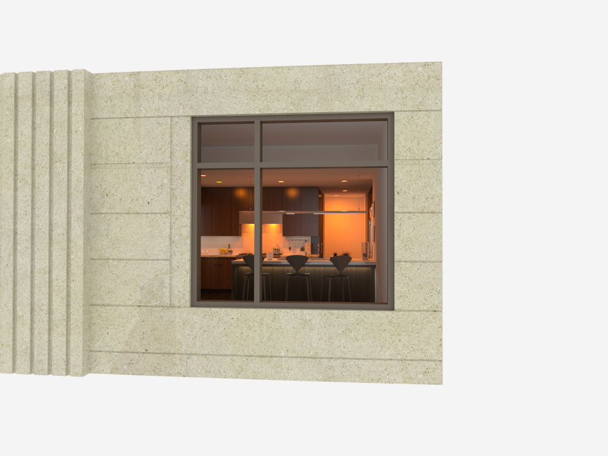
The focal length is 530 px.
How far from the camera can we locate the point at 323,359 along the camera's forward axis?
583 centimetres

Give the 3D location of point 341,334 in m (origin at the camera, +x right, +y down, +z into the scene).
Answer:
(0.42, 1.18, 5.81)

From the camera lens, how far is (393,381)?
5.75m

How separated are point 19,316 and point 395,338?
4.33m

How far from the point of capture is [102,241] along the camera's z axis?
615 centimetres

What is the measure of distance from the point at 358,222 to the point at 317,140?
314 inches

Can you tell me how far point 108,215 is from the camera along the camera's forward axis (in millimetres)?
6145

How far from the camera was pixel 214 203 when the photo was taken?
13.0 metres

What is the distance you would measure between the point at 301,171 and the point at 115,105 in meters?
4.22

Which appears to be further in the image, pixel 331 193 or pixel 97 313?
pixel 331 193

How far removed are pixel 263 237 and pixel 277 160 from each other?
4167 mm

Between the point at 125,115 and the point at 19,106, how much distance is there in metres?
1.25

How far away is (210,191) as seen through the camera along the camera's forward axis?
13.1 m

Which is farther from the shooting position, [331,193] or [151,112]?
[331,193]

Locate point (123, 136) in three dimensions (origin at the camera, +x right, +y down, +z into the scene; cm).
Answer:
(-210, -107, 613)

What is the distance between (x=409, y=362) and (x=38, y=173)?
474 centimetres

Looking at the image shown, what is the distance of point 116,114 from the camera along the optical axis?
6148 millimetres

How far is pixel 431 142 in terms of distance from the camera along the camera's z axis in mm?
5744

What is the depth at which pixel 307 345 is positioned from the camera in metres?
5.85

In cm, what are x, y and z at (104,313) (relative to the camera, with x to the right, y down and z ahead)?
(-232, 100, 614)
